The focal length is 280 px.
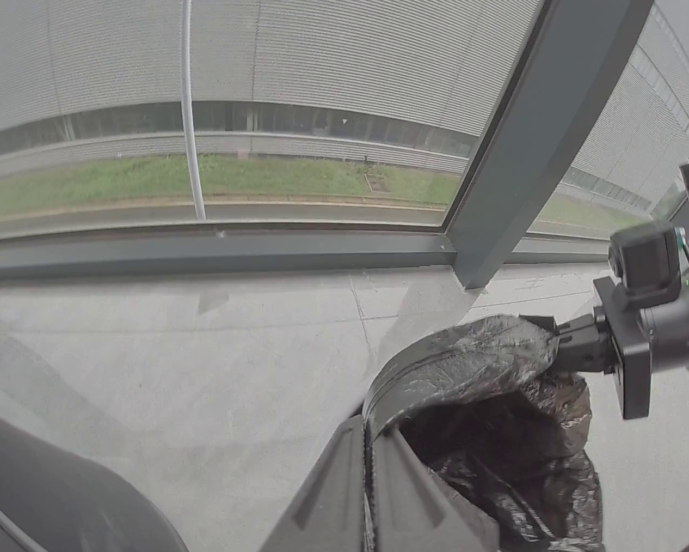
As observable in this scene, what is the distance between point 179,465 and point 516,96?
789 millimetres

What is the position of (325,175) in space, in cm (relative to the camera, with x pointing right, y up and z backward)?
(-3.6, 18.5, -50.3)

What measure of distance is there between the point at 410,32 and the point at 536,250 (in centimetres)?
64.9

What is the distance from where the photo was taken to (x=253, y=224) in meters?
0.543

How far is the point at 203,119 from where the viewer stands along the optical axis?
379 mm

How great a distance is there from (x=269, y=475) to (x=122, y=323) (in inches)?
13.43

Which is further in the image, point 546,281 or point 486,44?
point 546,281

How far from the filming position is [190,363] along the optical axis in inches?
15.47

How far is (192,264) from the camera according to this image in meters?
0.484

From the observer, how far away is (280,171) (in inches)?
18.87

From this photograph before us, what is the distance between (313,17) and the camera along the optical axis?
0.301 metres

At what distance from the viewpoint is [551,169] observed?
1.264 feet

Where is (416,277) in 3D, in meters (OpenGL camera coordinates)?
(0.158, -0.004, -0.607)

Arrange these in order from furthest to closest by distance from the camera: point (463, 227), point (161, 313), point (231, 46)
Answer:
1. point (463, 227)
2. point (161, 313)
3. point (231, 46)

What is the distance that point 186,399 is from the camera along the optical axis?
14.03 inches

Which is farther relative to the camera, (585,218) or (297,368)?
(585,218)

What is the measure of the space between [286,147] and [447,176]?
1.092 ft

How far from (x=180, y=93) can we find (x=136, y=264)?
0.997ft

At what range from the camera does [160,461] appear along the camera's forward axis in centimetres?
29.2

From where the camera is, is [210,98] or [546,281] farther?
[546,281]

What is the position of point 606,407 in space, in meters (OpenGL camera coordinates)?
(0.574, -0.296, -0.436)

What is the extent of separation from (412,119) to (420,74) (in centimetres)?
8.0

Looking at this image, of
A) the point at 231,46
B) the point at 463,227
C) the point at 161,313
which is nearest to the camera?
the point at 231,46
